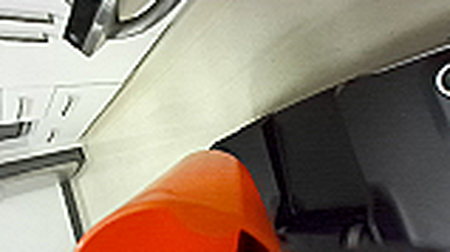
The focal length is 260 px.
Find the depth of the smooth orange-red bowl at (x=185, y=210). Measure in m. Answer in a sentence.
The distance from the camera to the smooth orange-red bowl at (x=185, y=210) is 0.130 m.

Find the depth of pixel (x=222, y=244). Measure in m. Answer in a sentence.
The distance from the camera to pixel (x=222, y=244) is 0.172 m.

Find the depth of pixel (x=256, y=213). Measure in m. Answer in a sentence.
The distance from the camera to pixel (x=256, y=213) is 0.144 m.

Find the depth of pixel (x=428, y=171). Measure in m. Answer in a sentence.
The distance from the camera to pixel (x=428, y=171) is 0.402 m.

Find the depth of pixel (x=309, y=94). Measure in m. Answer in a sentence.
The distance from the camera to pixel (x=309, y=94) is 0.828 m.

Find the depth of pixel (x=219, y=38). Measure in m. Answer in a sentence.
The distance from the camera to pixel (x=219, y=38) is 1.049 m.

